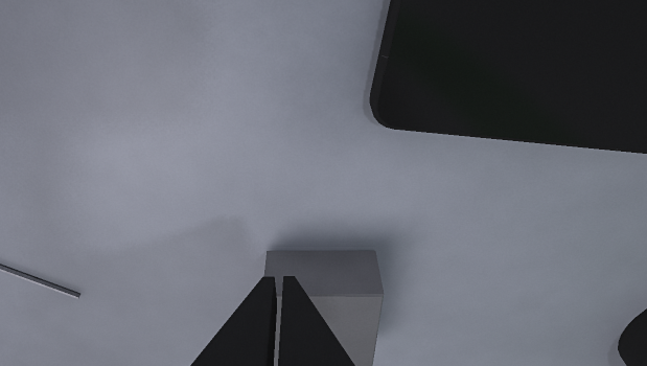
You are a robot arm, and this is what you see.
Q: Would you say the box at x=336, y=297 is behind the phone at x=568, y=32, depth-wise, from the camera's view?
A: Yes.
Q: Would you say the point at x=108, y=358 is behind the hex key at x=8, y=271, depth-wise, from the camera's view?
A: Yes.
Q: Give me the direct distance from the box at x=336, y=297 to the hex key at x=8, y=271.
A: Approx. 16.3 centimetres.
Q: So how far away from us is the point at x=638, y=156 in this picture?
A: Approx. 16.9 centimetres.
